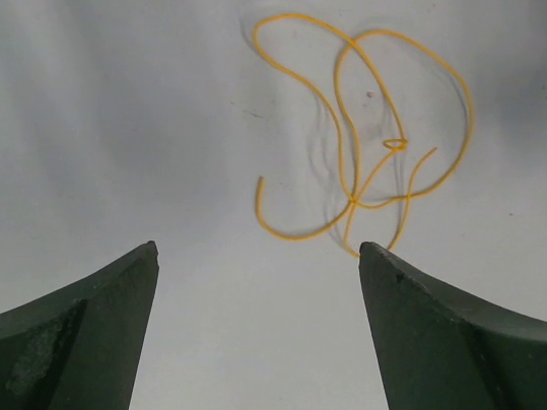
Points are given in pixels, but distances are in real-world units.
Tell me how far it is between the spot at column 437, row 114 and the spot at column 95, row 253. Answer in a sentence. The distance from the spot at column 437, row 114 to the spot at column 95, row 253 is 9 in.
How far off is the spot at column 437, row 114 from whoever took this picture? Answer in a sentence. The distance from the camera to the spot at column 437, row 114 comes out to 10 in.
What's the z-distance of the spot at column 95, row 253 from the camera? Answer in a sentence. In camera coordinates, the spot at column 95, row 253 has a depth of 9 in.
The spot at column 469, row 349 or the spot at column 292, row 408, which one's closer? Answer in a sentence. The nearer to the camera, of the spot at column 292, row 408 and the spot at column 469, row 349, is the spot at column 469, row 349.
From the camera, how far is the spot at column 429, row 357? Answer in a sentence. The camera is separated from the spot at column 429, row 357 by 3 in.
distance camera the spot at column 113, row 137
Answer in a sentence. The spot at column 113, row 137 has a depth from the camera of 8 in.
